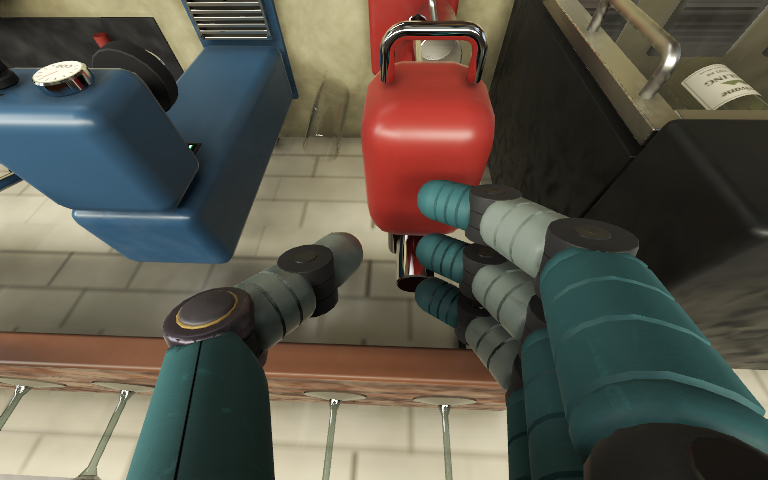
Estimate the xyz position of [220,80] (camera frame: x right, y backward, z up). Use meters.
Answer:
(-0.283, -0.513, 0.276)

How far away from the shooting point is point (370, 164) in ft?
0.737

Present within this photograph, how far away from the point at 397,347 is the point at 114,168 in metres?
0.313

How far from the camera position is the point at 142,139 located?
288 millimetres

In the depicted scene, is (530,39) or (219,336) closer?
(219,336)

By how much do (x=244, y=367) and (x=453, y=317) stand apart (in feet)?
0.419

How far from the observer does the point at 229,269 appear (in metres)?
0.568

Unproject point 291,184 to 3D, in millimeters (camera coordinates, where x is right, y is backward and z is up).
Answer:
(-216, -693, 130)

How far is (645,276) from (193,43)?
818 mm

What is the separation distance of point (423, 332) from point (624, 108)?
15.22 inches

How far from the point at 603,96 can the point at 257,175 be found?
48.9 centimetres

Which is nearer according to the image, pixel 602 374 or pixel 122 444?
pixel 602 374

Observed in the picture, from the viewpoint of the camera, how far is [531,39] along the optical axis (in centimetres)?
45.5

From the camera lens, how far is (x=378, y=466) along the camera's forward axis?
39.5cm

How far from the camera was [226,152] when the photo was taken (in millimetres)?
418

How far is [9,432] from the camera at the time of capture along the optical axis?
16.69 inches

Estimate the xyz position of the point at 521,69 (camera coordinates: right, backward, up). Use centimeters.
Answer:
(22.7, -48.9, 28.2)

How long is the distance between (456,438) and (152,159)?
0.503 meters

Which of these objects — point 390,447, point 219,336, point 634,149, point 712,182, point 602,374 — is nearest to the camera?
point 602,374

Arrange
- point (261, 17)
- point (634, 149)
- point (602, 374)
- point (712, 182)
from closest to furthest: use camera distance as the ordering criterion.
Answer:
point (602, 374) < point (712, 182) < point (634, 149) < point (261, 17)

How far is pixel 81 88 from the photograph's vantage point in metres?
0.253

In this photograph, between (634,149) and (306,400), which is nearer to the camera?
(634,149)

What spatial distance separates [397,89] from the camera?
20.3cm
